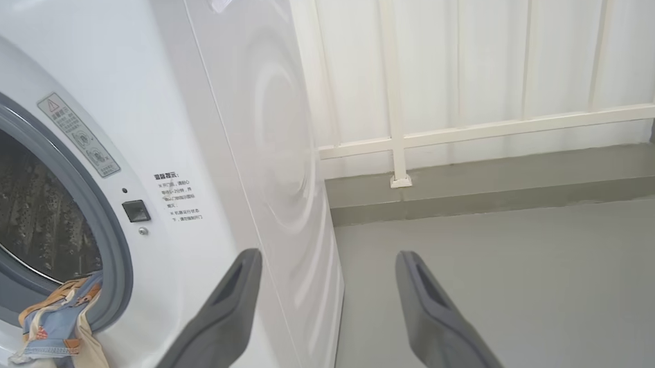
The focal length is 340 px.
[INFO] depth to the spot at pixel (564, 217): 37.9 in.
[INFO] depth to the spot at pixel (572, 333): 24.2 in.
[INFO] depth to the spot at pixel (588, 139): 46.2 in.
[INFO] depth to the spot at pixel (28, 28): 9.7 in.
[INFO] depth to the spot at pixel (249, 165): 14.1 in.
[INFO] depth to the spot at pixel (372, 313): 30.2 in.
